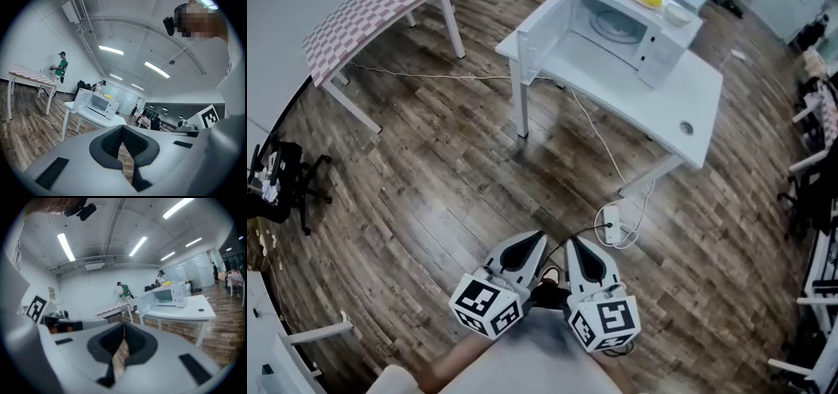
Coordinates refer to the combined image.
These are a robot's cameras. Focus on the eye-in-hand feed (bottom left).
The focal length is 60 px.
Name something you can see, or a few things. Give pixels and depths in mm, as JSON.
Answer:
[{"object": "microwave", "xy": [168, 296], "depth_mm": 798}]

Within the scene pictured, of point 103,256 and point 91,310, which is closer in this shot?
point 103,256

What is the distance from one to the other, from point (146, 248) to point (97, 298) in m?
4.605

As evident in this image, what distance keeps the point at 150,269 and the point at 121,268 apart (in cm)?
284.4

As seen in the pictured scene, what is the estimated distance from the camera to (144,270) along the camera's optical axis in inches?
179.19

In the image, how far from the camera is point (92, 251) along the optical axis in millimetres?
2273

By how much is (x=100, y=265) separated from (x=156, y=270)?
17.517 ft

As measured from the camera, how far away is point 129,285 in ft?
12.551

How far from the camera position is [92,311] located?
2827 mm

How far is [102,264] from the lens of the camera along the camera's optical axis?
2738 millimetres

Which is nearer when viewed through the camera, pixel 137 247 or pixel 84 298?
pixel 137 247

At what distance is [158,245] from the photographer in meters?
3.019

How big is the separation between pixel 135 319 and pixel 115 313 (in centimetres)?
152.7

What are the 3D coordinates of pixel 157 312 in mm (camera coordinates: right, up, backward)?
(388, -211, -606)

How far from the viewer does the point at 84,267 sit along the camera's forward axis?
278.8cm

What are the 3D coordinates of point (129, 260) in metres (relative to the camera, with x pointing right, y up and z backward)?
(0.377, 2.420, -3.835)

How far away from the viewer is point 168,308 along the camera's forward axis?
58.8 centimetres

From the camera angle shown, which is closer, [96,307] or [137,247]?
[137,247]
